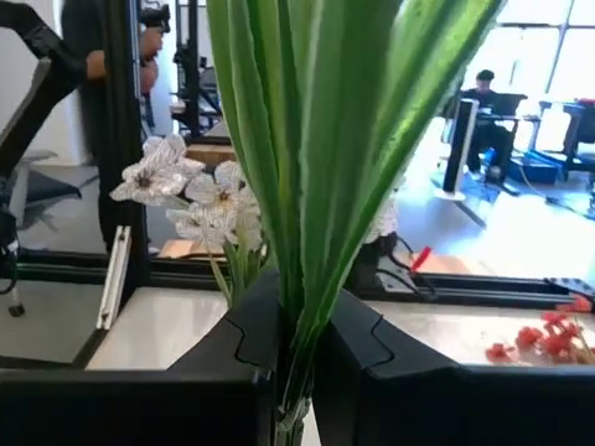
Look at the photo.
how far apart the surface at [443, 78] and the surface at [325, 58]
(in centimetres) My estimate is 2.4 centimetres.
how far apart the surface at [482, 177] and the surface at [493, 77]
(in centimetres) My estimate is 101.3 centimetres.
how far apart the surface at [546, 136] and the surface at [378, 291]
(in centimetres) My estimate is 450.5 centimetres.
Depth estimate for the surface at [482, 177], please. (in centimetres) Its depth is about 421.8 centimetres.
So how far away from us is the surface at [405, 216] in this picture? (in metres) 3.302 metres, roughly.
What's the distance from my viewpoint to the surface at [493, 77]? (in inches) 165.2 inches, roughly.
